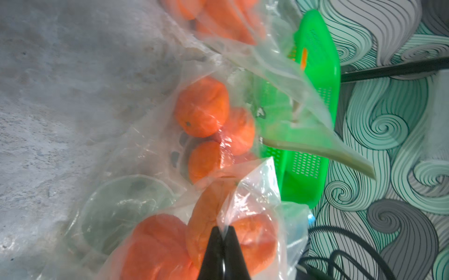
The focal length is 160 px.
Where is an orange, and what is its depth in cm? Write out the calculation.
Pixel: (201, 108)
Endpoints: (180, 125), (227, 90)
Size in the image = sqrt((227 - 180)^2 + (125 - 90)^2) = 59 px
True size: about 7.4 cm
Distance = focal length * true size / size in the image = 160 * 7.4 / 59 = 20.1 cm
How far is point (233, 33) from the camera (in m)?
0.21
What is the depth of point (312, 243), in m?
0.74
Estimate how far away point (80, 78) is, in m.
0.16
